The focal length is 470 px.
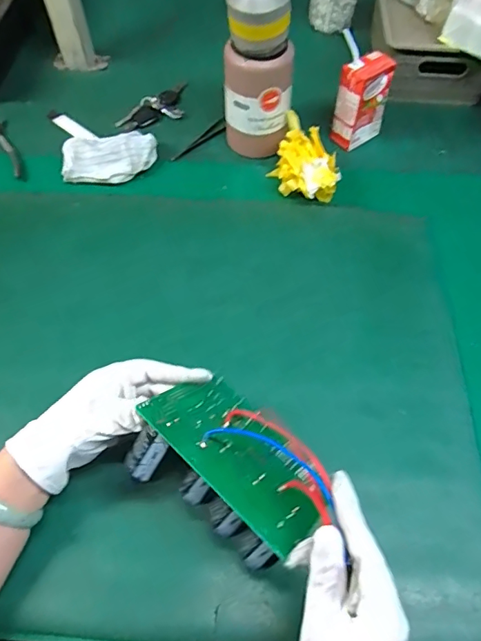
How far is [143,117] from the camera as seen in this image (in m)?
0.753

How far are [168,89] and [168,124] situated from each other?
7.5 cm

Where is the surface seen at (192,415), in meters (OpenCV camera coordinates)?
(-0.039, 0.079, 0.383)

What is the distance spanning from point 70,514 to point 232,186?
18.55 inches

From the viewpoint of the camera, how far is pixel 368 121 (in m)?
0.702

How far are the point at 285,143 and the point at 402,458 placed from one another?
0.437m

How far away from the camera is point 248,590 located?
1.309 ft

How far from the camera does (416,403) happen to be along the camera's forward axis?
0.485 meters

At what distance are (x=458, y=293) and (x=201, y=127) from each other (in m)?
0.454

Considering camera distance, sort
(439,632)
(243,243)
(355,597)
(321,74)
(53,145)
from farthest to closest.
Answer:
(321,74) → (53,145) → (243,243) → (439,632) → (355,597)

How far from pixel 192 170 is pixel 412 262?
335 mm

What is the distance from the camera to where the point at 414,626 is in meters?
0.379

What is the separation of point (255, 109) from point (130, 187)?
0.653ft

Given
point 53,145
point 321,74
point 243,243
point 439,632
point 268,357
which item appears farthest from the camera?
point 321,74

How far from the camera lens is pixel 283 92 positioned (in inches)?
25.41

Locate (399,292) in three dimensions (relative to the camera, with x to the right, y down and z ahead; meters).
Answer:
(0.192, -0.032, 0.567)

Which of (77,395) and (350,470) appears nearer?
(77,395)

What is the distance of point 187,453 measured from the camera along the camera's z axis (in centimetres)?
35.0

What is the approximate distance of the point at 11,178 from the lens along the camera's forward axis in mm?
672

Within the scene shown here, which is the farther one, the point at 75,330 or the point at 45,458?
the point at 75,330

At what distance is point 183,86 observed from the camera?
0.805 m

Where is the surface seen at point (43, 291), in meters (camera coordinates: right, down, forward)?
(-0.235, -0.033, 0.571)

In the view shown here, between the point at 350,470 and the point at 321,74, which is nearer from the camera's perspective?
the point at 350,470
